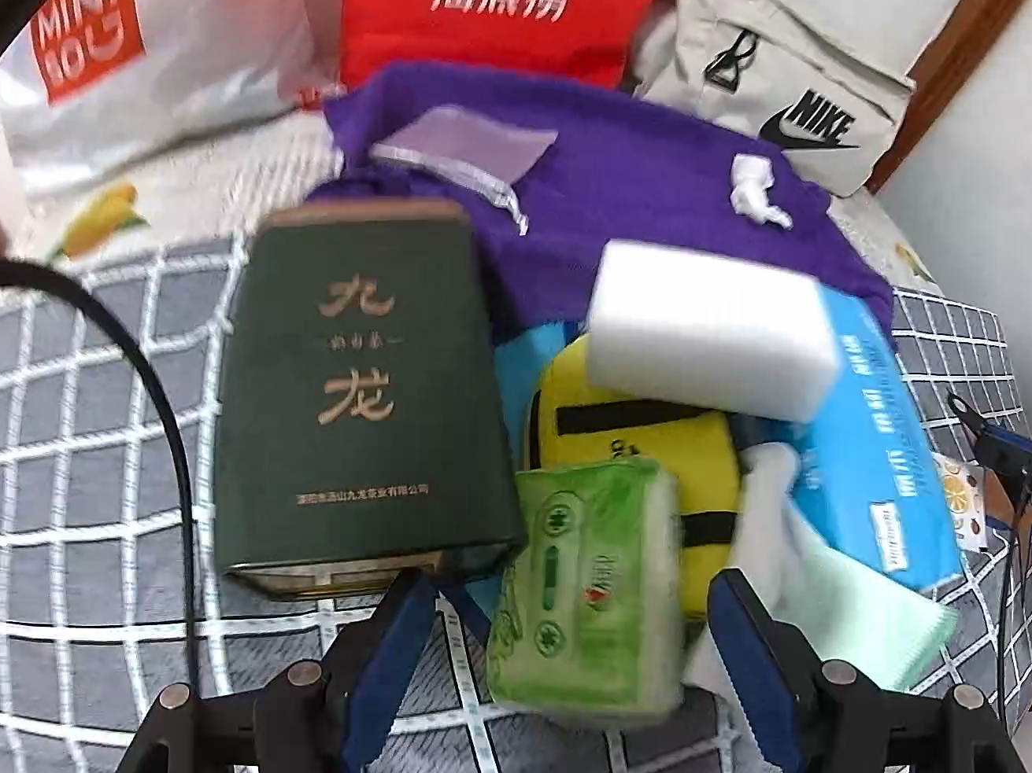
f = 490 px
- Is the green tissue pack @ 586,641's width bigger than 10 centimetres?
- Nope
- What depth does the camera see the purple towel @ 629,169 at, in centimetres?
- 29.2 centimetres
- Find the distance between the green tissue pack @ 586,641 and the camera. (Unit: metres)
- 0.120 metres
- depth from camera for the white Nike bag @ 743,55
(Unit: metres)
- 0.280 metres
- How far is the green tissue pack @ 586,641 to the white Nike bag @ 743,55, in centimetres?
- 43.0 centimetres
